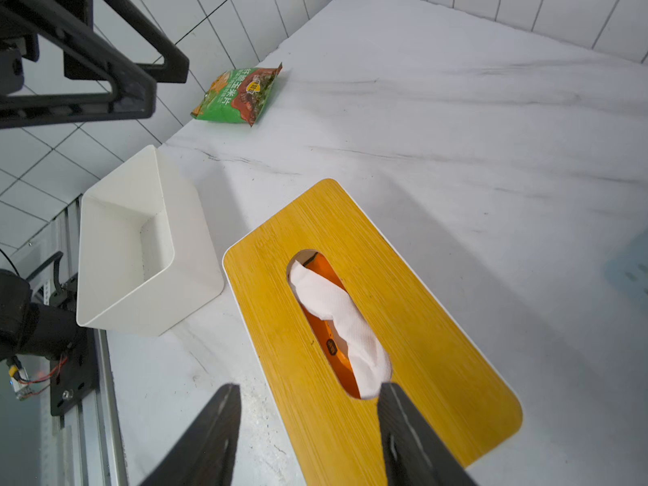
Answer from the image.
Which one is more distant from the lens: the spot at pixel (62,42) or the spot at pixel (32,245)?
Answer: the spot at pixel (32,245)
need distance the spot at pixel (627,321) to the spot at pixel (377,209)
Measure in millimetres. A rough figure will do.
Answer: about 230 mm
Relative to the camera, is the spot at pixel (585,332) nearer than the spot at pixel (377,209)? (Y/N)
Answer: Y
